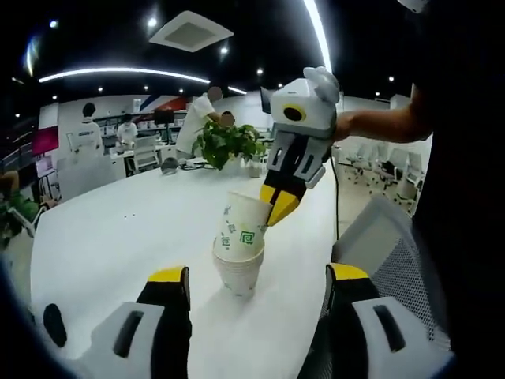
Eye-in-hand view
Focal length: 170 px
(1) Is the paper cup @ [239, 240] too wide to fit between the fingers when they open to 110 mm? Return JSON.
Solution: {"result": false}
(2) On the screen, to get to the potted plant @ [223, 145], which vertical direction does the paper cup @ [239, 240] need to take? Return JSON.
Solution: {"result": "up"}
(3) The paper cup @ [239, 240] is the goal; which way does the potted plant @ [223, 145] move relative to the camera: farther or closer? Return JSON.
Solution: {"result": "closer"}
